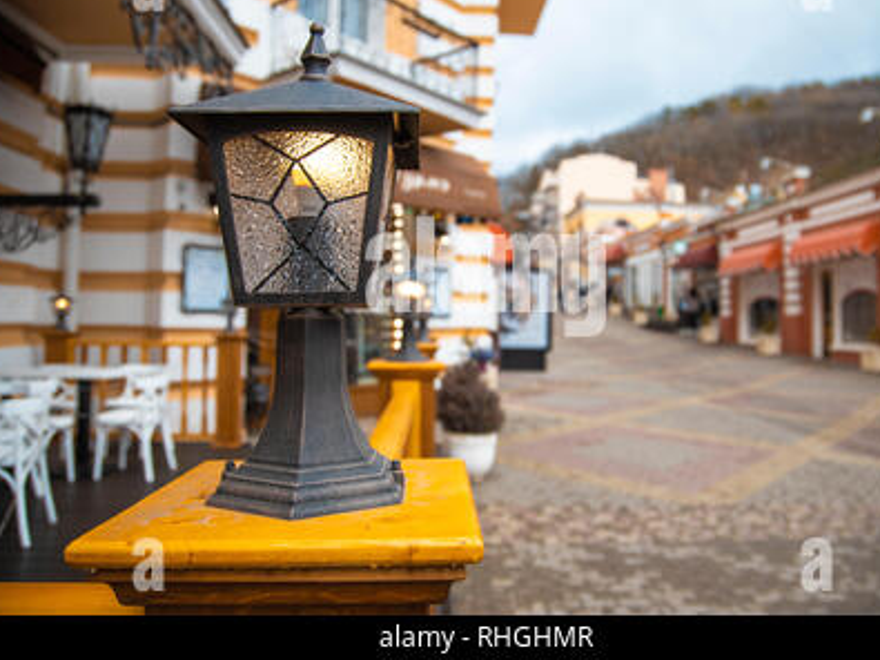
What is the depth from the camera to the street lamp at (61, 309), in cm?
554.7
